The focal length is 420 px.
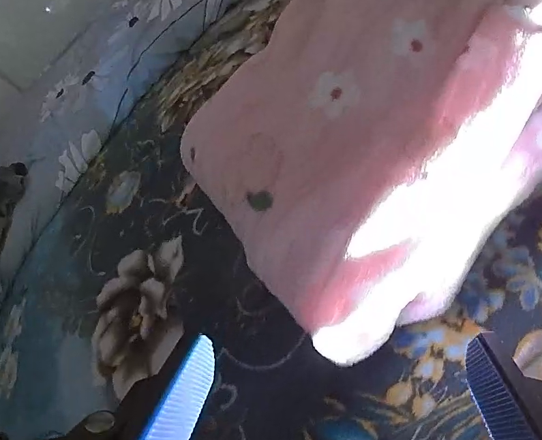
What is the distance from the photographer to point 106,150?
627 mm

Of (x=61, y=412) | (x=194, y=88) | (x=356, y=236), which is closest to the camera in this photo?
(x=356, y=236)

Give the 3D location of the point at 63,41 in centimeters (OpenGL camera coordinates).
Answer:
(-97.1, 79.6, -161.7)

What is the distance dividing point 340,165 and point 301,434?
167mm

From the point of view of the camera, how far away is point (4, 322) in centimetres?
63.5

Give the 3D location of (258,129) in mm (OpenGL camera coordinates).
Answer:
(-9, 56, -253)

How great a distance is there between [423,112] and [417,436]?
0.574ft

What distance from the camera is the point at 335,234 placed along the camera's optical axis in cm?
19.2

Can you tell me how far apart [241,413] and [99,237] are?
33.2 centimetres

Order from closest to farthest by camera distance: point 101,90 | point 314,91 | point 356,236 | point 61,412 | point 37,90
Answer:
1. point 356,236
2. point 314,91
3. point 61,412
4. point 101,90
5. point 37,90

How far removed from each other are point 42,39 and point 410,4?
6.165ft

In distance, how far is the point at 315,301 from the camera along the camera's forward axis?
0.647 feet

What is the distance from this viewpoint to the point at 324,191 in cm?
20.2

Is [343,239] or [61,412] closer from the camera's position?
[343,239]

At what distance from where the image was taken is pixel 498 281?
0.690ft

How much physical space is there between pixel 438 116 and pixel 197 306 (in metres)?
0.245

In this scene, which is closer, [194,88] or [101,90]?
[194,88]

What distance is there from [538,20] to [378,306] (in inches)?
7.22

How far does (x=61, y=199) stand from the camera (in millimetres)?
650

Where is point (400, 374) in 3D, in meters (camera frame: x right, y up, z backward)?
(0.073, -0.090, -0.222)

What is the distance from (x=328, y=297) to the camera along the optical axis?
0.638 ft

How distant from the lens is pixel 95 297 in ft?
1.493
